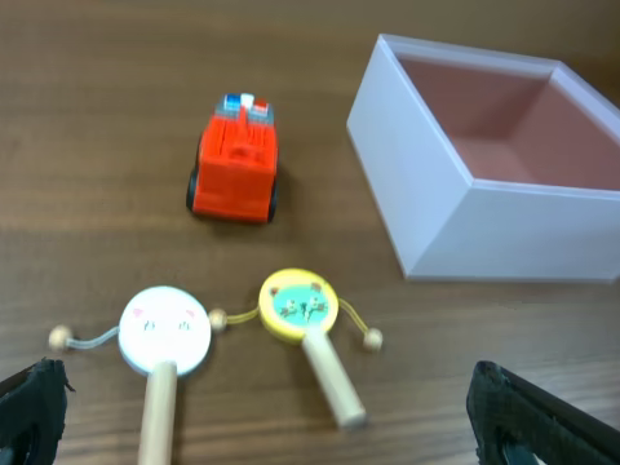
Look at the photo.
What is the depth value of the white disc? approximately 0.227 metres
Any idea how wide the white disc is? approximately 0.048 metres
